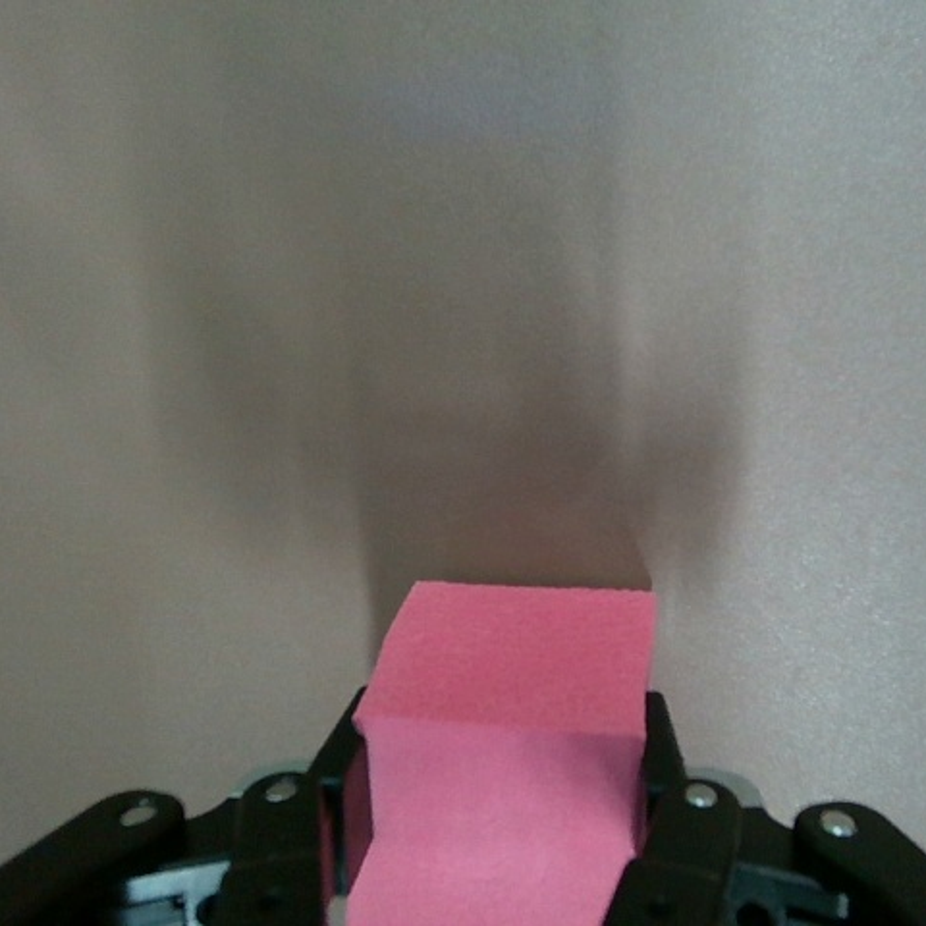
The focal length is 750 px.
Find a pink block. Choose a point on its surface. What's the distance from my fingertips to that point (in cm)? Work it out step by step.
Where the fingertips would meet: pixel (510, 753), depth ≈ 16.4 cm
Pink block: pixel (502, 712), depth ≈ 13.1 cm
Forward = object depth - fingertip depth = 13.1 - 16.4 = -3.3 cm
Right of the fingertips ≈ 0.1 cm
Down from the fingertips ≈ -2.0 cm
Distance = sqrt(forward^2 + right^2 + down^2) = sqrt((-3.3)^2 + 0.1^2 + (-2.0)^2) = 3.9 cm
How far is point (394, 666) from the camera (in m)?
0.145
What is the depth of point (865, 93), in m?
0.156
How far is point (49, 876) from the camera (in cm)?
9.4
